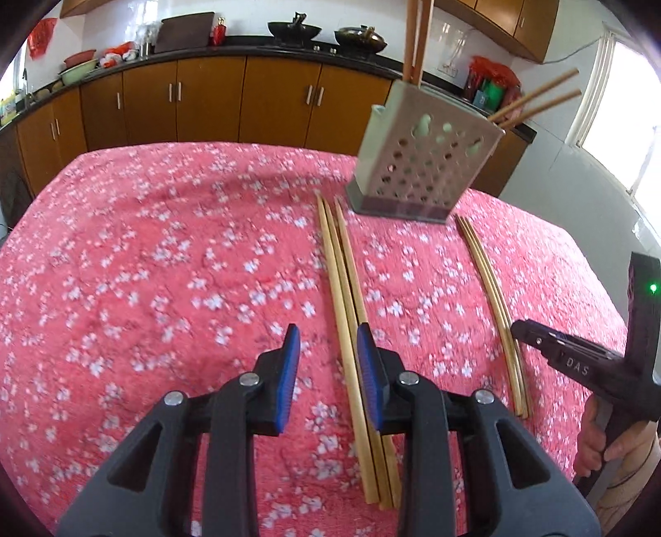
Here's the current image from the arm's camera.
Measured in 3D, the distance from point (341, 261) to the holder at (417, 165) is 12.5 cm.
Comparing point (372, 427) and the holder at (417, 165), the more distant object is the holder at (417, 165).
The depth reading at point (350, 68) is 98.4 cm.
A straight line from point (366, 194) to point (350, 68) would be 119.9 cm long.
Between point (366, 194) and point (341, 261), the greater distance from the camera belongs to point (366, 194).
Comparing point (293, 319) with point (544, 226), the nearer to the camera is point (293, 319).
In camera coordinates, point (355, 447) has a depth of 11.8 cm.
